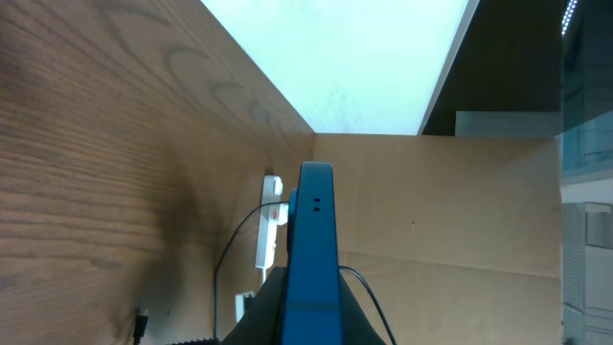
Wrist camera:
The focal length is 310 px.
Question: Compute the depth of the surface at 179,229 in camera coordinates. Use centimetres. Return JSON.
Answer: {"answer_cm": 43}

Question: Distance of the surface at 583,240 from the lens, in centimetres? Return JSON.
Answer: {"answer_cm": 260}

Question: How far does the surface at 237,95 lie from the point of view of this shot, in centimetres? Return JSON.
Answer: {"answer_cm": 56}

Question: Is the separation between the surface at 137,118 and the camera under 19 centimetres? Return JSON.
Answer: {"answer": false}

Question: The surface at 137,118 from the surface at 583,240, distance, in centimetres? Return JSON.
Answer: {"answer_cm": 343}

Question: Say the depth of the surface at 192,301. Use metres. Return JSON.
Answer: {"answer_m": 0.47}

